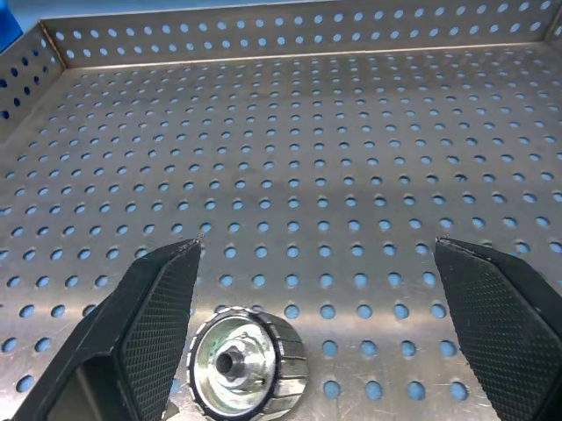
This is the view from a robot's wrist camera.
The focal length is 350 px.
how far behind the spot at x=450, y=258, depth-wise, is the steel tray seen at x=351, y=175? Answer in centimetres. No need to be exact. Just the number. 14
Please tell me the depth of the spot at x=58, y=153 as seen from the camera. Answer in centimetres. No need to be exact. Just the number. 27
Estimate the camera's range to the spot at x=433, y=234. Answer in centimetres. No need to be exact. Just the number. 20
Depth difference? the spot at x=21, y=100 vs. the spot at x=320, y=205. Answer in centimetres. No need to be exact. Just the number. 8
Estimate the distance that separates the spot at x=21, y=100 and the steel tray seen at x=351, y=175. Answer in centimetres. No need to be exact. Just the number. 29
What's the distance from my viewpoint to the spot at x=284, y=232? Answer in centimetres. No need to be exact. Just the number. 21
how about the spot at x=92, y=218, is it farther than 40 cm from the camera No.
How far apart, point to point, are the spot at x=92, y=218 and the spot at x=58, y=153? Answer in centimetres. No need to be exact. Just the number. 8
